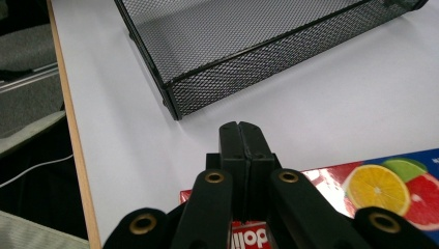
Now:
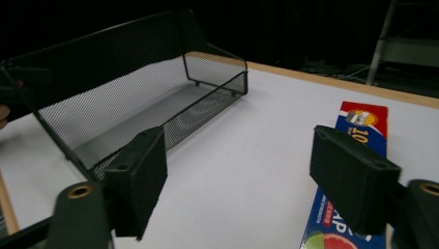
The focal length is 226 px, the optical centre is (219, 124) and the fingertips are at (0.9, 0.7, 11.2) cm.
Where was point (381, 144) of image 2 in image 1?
out of view
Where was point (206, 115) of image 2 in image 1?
[343, 34]
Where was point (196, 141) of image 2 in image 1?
[312, 70]
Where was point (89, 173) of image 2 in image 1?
[166, 89]
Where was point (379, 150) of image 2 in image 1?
out of view
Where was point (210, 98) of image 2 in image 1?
[363, 8]
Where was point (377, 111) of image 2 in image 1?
out of view
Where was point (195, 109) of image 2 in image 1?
[335, 22]
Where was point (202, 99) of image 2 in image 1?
[352, 7]
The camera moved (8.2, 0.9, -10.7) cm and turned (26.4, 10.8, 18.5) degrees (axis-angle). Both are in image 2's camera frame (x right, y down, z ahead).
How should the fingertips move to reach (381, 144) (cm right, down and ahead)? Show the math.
In image 1: out of view, so can't triangulate
Depth ~ 23.0 cm
Right of the camera ~ 16.7 cm
Down from the camera ~ 2.1 cm
From the fingertips = (right, down, depth) - fingertips = (16.7, 2.1, 23.0) - (0.9, 0.7, 11.2) = (15.8, 1.4, 11.8) cm
Is that point where the fingertips would close? no
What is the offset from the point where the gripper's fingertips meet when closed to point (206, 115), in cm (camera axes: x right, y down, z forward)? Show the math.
In image 1: (343, 34)
Lens distortion: small
With the camera's turn undone = (343, 34) rotated by (-26.4, -10.8, -18.5) degrees = (270, 121)
Disparity in x = 270 - 206 = 64 px
Pixels from centre = 270 - 219 = 51 px
Depth = (focal length * move right - pixels from centre * move ahead) / disparity = (226 * 8.2 - 51 * (-10.7)) / 64 = (1853.2 - (-545.7)) / 64 = 2398.9 / 64 = 37.5 cm
Right of the camera = (x - centre x) * depth / focal length = (206 - 219) * 37.5 / 226 = -2.2 cm
Down from the camera = (y - centre y) * depth / focal length = (115 - 124) * 37.5 / 226 = -1.5 cm
From the fingertips = (right, down, depth) - fingertips = (-2.2, -1.5, 37.5) - (0.9, 0.7, 11.2) = (-3.1, -2.2, 26.3) cm
Is that point where the fingertips would close? no
